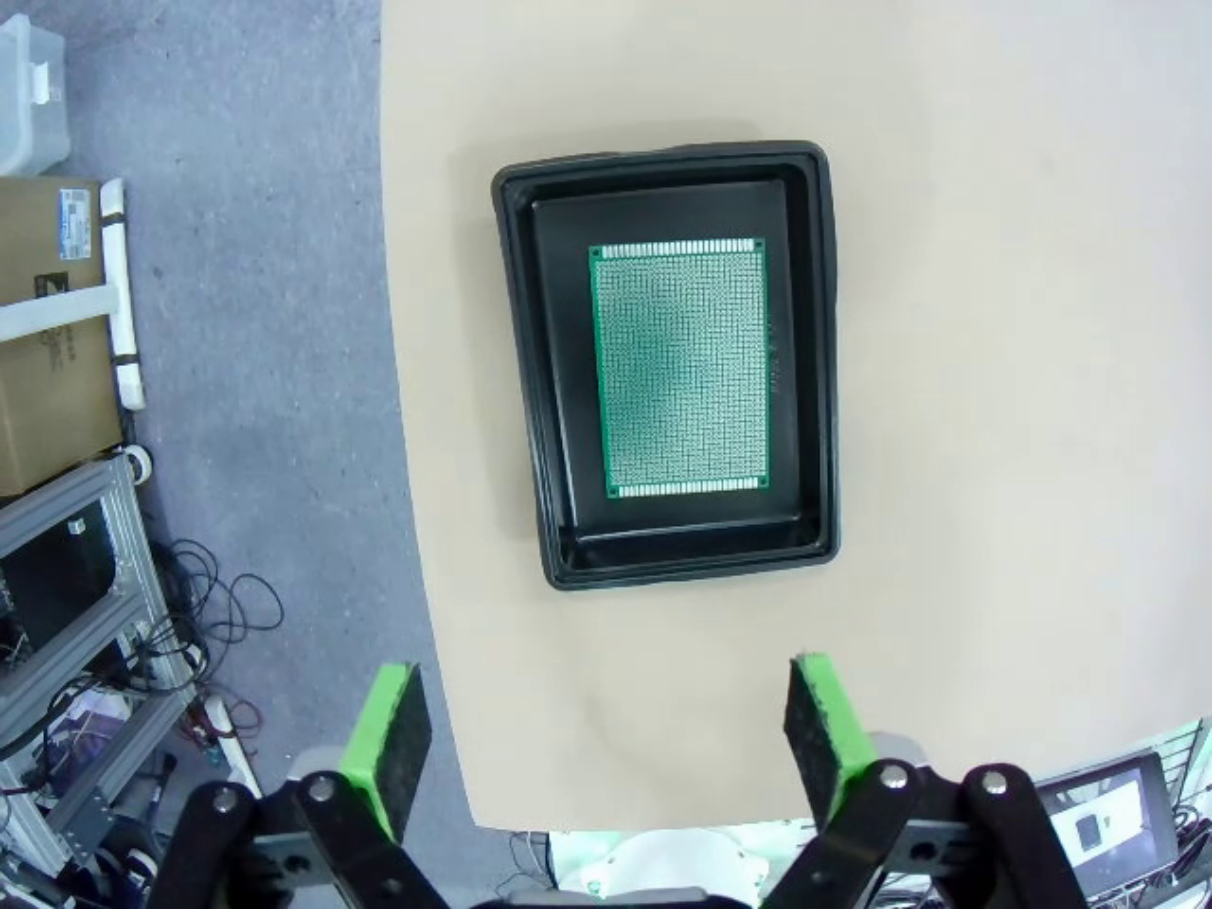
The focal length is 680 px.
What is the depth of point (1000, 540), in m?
0.340
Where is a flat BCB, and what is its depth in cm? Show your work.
Position in the image: (682, 368)
Edge pixels: (676, 240), (690, 492)
Size in pixels = √((690 - 676)² + (492 - 240)²) = 252 px
Physical size ≈ 11.9 cm
Distance = focal length × physical size / size in pixels = 680 × 11.9 / 252 = 32.1 cm
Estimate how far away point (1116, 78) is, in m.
0.254
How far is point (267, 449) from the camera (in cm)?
125.3
